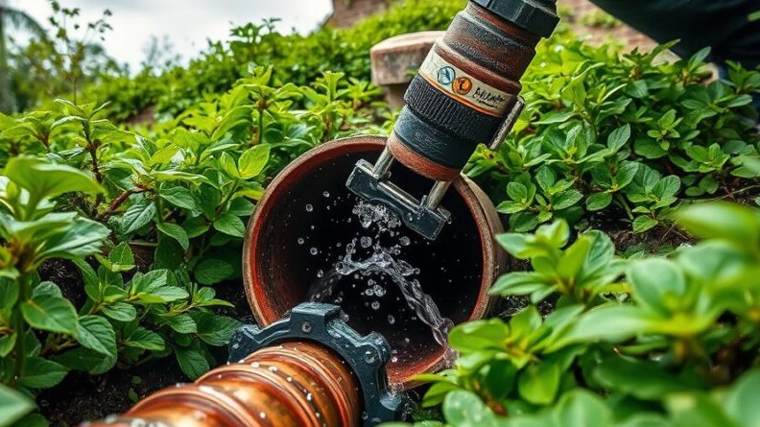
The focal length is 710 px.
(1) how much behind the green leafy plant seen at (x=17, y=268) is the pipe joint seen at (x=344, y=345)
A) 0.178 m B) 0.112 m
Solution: B
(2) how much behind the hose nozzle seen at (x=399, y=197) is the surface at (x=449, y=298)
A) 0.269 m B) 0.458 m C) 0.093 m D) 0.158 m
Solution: C
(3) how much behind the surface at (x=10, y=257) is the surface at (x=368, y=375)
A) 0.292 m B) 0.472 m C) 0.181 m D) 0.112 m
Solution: D
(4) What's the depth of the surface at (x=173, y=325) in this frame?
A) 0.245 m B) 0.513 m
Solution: B
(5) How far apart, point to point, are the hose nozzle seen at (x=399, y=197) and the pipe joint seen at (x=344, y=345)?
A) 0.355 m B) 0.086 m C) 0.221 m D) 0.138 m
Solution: D
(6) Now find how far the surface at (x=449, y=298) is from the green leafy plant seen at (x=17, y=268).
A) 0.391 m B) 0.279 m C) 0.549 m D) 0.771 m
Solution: A
